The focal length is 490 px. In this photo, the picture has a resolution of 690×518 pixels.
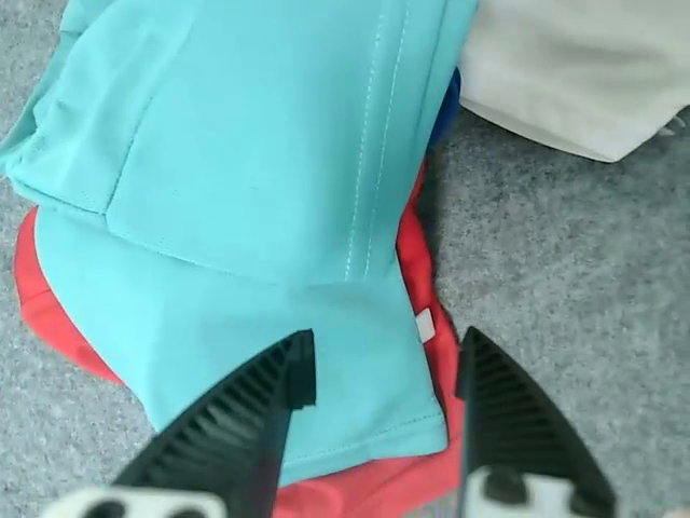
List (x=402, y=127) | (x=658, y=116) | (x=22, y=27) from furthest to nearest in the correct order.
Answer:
(x=22, y=27) > (x=658, y=116) > (x=402, y=127)

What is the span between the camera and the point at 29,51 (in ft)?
0.84

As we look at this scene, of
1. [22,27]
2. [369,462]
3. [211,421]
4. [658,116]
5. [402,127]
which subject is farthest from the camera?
[22,27]

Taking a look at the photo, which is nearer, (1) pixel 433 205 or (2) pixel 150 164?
(2) pixel 150 164

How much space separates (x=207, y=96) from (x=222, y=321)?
0.248 feet

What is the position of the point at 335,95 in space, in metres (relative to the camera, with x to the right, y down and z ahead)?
(-0.002, -0.050, 0.147)

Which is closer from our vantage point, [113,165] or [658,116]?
[113,165]

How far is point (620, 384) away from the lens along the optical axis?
0.674 ft

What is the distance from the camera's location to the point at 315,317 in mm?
178

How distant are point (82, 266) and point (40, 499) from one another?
22.4 centimetres

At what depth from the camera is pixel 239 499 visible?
7.9 centimetres

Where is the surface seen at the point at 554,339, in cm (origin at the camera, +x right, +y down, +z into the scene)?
(9.1, 3.4, 21.0)

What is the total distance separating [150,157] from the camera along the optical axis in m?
0.16

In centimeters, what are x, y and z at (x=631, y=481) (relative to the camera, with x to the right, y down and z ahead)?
(12.5, 9.6, 21.0)

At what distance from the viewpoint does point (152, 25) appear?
15.4cm

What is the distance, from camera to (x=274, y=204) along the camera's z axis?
157 mm

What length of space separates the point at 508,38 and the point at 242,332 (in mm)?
154

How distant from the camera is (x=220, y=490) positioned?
80 mm

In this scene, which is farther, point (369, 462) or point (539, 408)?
point (369, 462)

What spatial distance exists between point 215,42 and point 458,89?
0.09 meters

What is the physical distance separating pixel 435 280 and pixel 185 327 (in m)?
0.11

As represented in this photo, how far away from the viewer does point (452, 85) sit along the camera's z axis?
0.17m

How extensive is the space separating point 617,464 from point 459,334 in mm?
86
